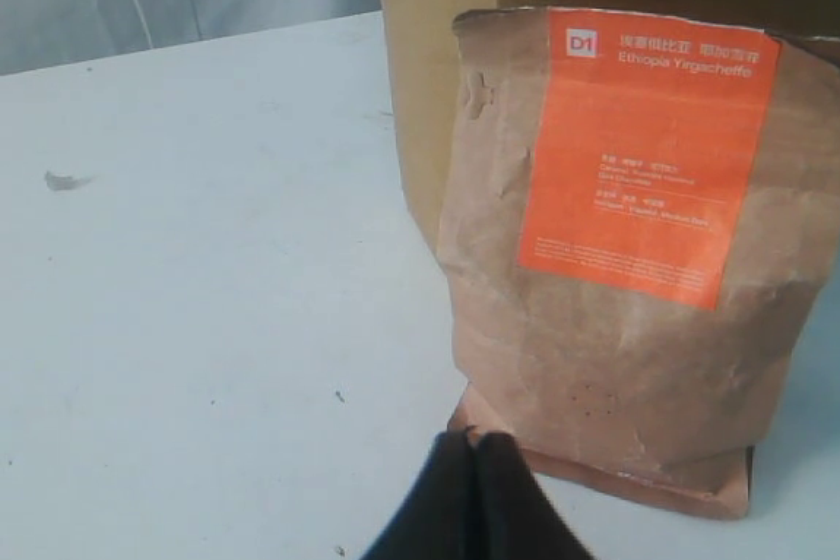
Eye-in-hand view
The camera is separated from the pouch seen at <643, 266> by 0.25 m.
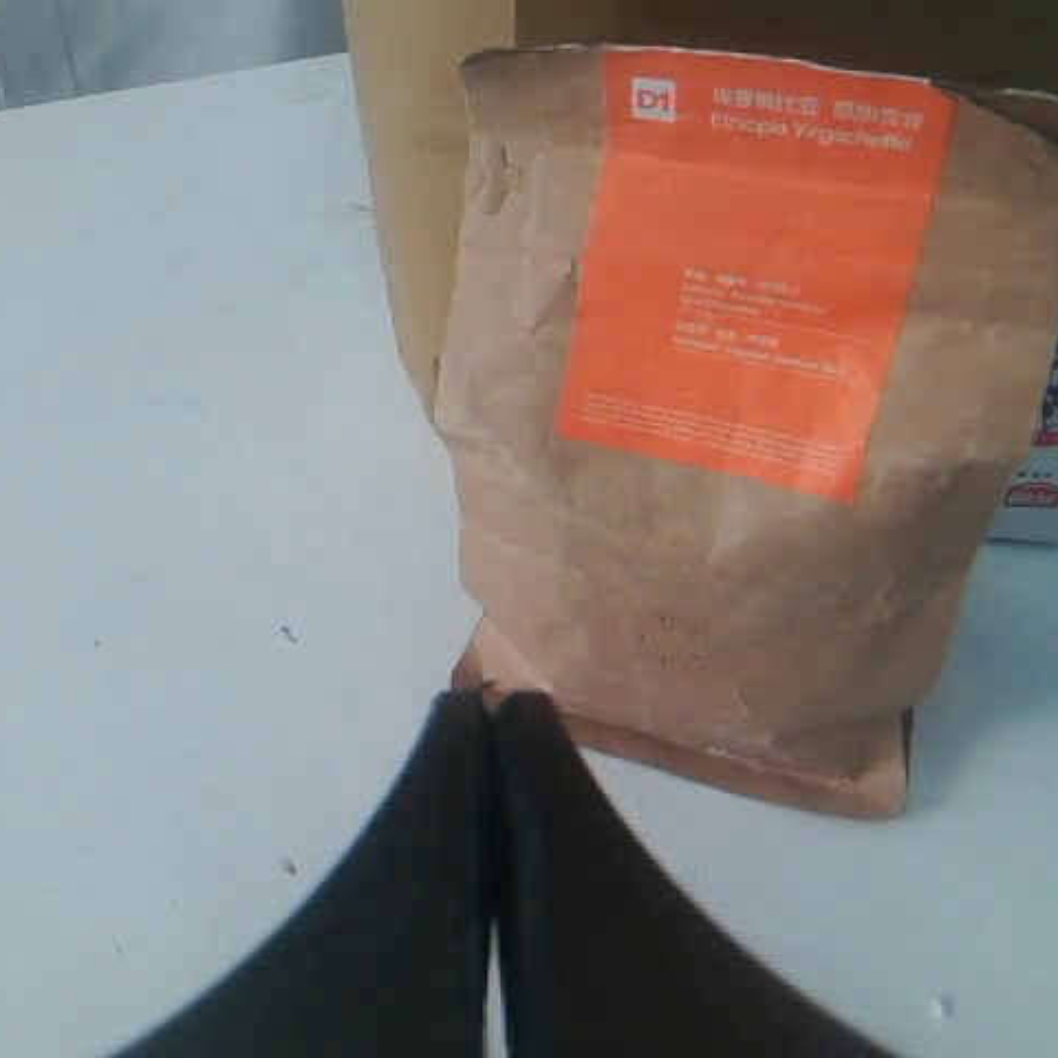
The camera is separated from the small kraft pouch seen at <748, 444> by 0.22 m.
